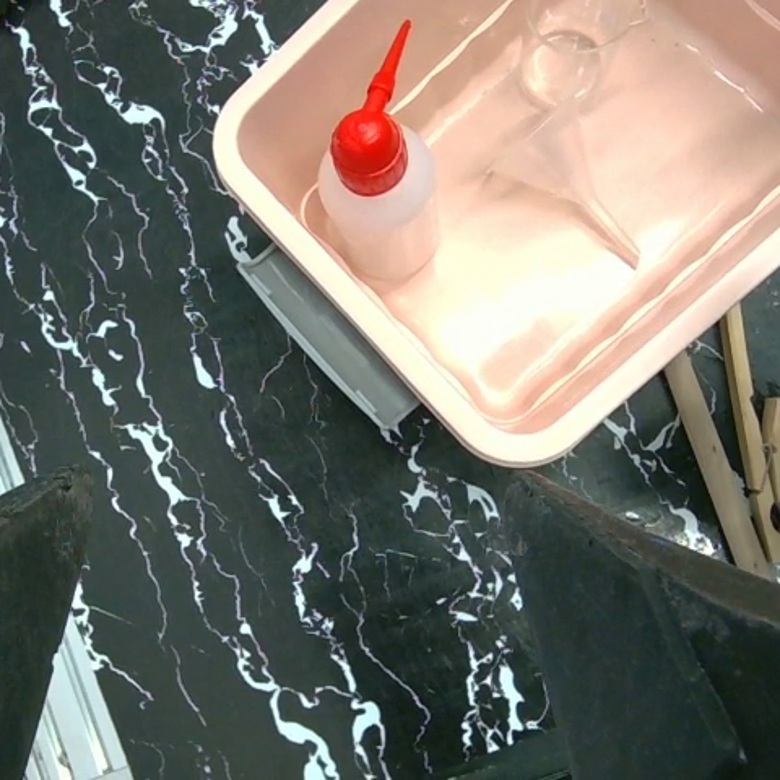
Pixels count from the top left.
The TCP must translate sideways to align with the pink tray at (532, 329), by 13.8 centimetres to the right.
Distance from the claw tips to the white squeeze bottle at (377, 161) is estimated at 20.2 centimetres.
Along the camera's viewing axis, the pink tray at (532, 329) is 42.2 centimetres out.
